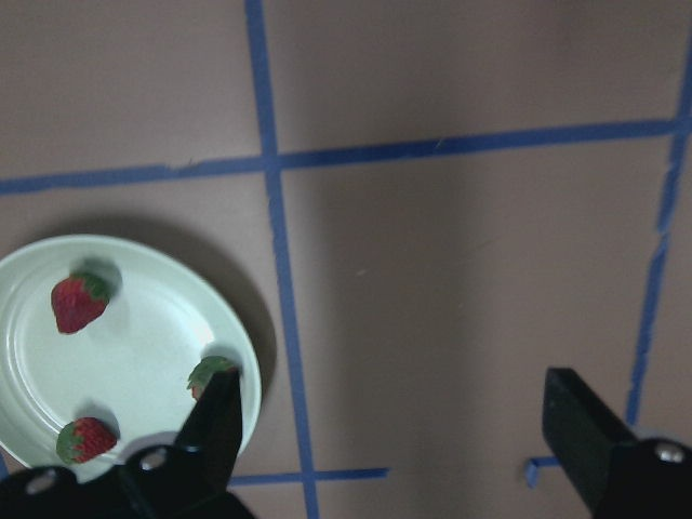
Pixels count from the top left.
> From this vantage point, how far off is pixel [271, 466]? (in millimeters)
374mm
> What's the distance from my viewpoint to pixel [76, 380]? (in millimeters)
343mm
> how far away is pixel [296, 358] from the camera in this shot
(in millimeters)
342mm
